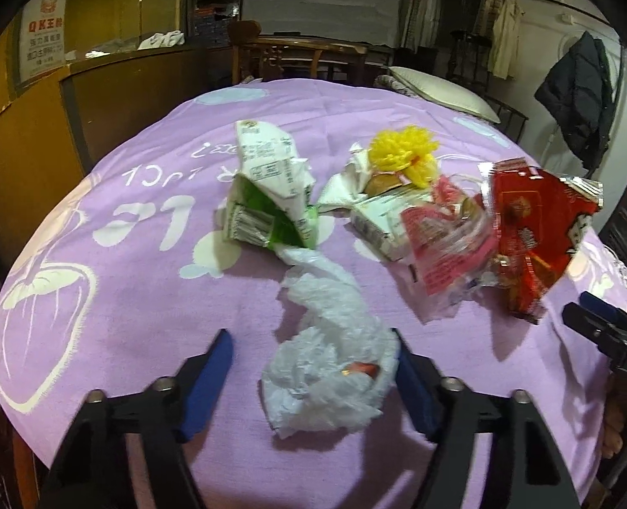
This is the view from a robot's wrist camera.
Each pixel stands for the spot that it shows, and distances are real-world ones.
What distance is there between the point at x=500, y=298 and the point at x=325, y=182?
Answer:
6.6 inches
For the point at x=499, y=170 and the point at x=193, y=73, whose distance to the camera is larger?
Answer:
the point at x=193, y=73
Estimate the distance that separates the point at x=193, y=73 and the point at x=499, y=170.
Answer:
43.2 inches
Is it more than 3 inches from the camera to the point at x=219, y=259? (Y/N)
Answer:
Y
